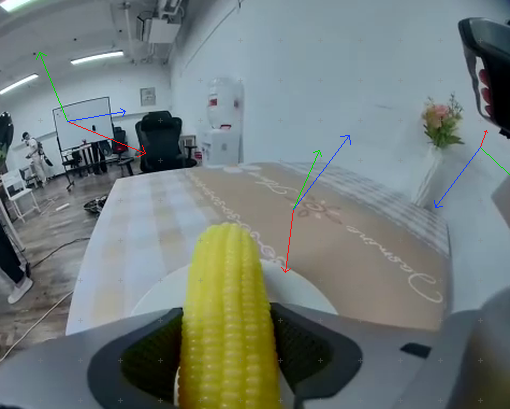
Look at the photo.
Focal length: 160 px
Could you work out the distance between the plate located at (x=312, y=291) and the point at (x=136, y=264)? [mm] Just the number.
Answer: 176
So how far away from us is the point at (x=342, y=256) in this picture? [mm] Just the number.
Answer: 195
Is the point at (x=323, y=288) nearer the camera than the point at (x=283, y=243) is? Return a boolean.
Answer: True
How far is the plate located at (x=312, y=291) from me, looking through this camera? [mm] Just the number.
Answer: 127
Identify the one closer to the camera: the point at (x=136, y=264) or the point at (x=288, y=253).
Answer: point at (x=136, y=264)
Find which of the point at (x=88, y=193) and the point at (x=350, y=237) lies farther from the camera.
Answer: point at (x=88, y=193)
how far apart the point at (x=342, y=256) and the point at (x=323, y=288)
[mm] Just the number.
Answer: 68
